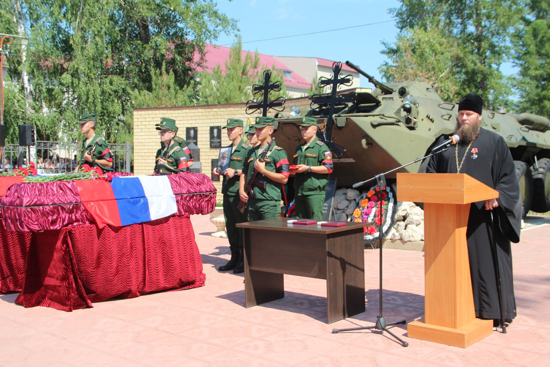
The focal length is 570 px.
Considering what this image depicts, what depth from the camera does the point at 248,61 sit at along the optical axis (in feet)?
91.1

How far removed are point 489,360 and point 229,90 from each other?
23355 mm

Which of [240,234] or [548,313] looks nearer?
[548,313]

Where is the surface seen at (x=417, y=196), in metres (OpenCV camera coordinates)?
(1.09, 0.10, 4.38)

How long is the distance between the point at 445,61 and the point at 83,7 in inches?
737

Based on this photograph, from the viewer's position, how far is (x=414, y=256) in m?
8.52

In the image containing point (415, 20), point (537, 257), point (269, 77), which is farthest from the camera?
point (415, 20)

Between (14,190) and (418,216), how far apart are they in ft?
20.0

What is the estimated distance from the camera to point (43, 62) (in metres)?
27.9

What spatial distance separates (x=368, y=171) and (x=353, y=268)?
452 cm

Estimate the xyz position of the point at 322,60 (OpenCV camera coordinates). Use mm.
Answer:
(5015, -12896, 60256)

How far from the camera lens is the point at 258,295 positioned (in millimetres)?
5767

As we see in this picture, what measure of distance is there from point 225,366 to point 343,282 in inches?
61.4

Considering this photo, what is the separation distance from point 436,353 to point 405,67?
95.4 ft

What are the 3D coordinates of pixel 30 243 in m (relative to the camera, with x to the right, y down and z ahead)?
(-2.51, 0.61, 5.91)

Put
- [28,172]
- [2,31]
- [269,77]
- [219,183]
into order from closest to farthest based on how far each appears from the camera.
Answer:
1. [28,172]
2. [269,77]
3. [219,183]
4. [2,31]

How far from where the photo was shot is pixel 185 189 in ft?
21.5

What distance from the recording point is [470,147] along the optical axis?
15.5 feet

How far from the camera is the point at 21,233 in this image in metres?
6.21

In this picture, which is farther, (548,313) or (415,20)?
(415,20)

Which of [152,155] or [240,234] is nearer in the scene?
[240,234]

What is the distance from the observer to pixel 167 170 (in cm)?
752

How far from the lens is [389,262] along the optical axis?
801cm
